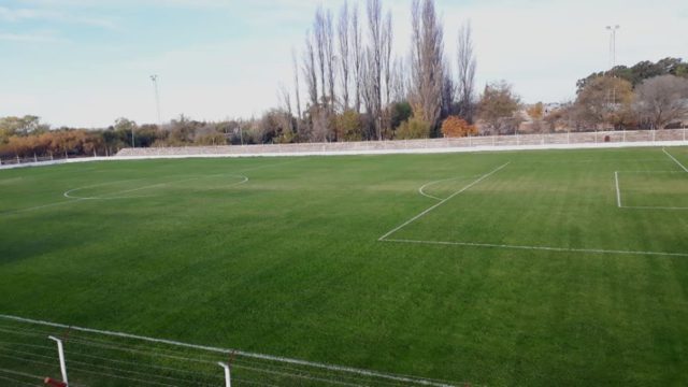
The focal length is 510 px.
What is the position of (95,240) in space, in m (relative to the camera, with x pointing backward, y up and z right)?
(-15.20, -1.38, -7.36)

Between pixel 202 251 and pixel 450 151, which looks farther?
pixel 450 151

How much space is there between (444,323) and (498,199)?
11671mm

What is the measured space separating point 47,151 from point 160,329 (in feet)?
213

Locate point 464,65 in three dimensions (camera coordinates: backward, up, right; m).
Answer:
(-66.75, 16.68, 15.70)

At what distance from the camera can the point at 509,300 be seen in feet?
29.2

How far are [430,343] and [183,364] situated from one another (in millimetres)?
3491

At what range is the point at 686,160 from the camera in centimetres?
2778

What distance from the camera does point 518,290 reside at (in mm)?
9328

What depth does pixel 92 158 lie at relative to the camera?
57406mm

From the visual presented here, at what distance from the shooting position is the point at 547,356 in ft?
22.5

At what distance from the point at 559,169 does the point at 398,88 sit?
40526 mm

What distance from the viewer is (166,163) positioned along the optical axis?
46500 mm

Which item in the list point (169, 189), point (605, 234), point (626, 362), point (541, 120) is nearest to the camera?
point (626, 362)

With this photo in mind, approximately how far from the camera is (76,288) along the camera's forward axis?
10.7 meters

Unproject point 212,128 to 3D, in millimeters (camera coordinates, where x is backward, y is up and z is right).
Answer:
(-78938, 9988, -20223)

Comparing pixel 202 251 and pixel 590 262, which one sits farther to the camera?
pixel 202 251

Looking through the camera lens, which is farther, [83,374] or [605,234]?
[605,234]

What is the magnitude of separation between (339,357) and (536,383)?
2577 mm

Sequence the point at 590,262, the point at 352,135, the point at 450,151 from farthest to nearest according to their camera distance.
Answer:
1. the point at 352,135
2. the point at 450,151
3. the point at 590,262

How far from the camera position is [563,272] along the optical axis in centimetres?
1026

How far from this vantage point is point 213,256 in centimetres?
1266

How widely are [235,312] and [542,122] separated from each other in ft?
234
